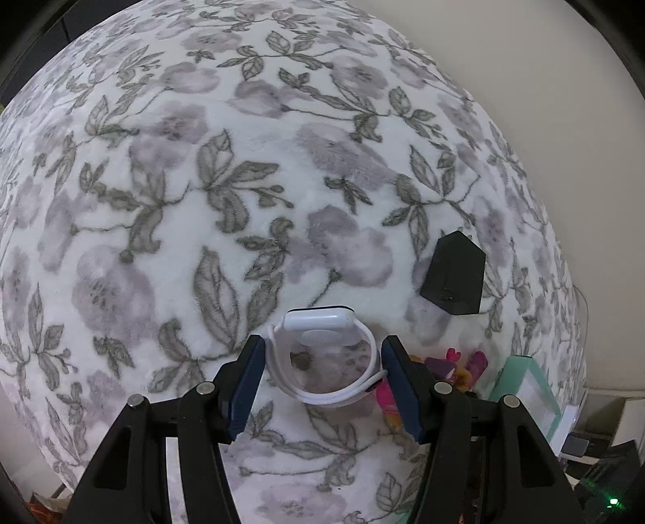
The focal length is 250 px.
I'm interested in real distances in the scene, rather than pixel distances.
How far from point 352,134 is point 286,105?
0.059 meters

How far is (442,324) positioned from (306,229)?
0.414ft

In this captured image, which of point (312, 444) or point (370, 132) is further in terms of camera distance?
point (370, 132)

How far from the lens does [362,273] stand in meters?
0.162

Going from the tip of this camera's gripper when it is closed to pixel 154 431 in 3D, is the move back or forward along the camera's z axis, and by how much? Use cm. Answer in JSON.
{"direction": "back", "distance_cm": 7.5}

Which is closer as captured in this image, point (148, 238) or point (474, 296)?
point (148, 238)

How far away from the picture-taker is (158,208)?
0.130 metres

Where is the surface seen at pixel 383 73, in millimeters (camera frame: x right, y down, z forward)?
(69, -225, 200)

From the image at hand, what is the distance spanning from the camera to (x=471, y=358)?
182 millimetres

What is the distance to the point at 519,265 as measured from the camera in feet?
0.708

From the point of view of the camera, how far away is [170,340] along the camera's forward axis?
0.409 ft

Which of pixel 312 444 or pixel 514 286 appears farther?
pixel 514 286

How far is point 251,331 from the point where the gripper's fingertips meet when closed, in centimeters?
4.2

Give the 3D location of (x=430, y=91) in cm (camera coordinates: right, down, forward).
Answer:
(13.2, -22.5, 21.6)

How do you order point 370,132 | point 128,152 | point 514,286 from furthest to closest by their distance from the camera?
point 514,286 → point 370,132 → point 128,152

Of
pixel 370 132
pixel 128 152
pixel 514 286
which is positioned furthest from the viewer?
pixel 514 286

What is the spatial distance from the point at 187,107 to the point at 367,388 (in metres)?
0.226

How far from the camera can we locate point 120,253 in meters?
0.120

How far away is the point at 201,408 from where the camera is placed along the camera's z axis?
6.3 centimetres

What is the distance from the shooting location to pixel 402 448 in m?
0.156

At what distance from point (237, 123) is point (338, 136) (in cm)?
7.8

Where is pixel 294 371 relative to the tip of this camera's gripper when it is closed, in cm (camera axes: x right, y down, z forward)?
(-1.6, 2.3, 1.3)

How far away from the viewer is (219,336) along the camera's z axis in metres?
0.133

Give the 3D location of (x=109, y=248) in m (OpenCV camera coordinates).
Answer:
(-0.139, -0.019, 0.118)

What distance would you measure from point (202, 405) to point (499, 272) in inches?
10.32

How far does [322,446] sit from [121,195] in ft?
0.727

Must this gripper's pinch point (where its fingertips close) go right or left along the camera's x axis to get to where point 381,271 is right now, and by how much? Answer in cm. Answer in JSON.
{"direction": "right", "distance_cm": 4.1}
